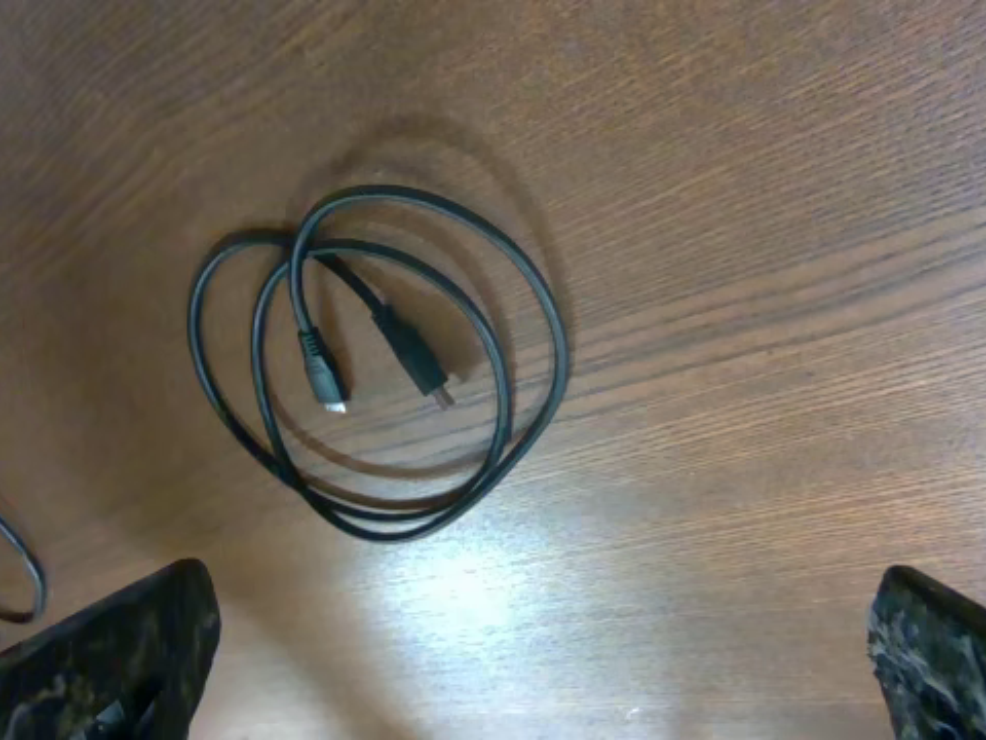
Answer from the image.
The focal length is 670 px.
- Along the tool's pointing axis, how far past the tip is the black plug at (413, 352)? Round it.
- Approx. 7 inches
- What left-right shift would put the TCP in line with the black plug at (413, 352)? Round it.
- Left: 2 inches
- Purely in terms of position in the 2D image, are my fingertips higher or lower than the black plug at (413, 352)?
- Lower
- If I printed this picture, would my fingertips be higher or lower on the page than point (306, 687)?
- Higher
